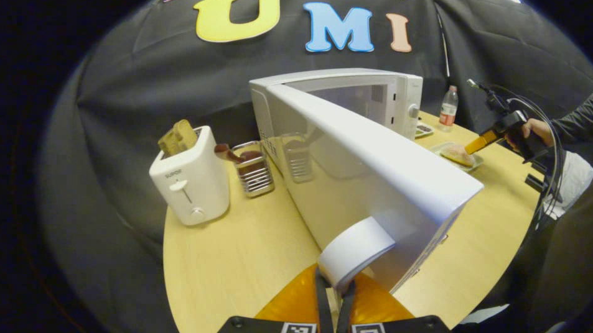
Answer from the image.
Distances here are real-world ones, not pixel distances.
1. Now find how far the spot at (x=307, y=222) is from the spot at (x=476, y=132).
125.5 cm.
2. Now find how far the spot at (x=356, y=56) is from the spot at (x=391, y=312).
96.1 cm.
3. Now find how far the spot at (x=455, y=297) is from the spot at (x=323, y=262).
29.0 cm.
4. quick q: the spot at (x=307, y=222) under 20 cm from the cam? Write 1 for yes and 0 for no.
0
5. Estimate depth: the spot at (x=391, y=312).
6.2 cm.
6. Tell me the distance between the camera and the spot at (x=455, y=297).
16.8 cm.
